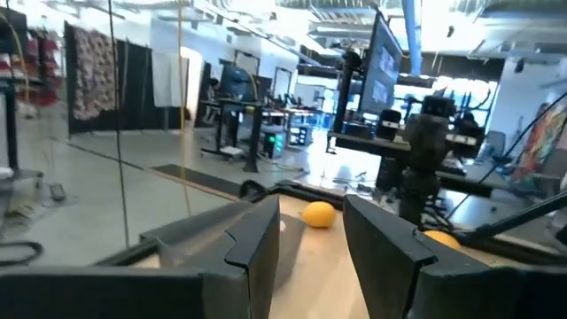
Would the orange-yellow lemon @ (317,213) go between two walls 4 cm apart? nope
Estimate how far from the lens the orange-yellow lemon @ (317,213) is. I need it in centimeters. around 63.3 cm
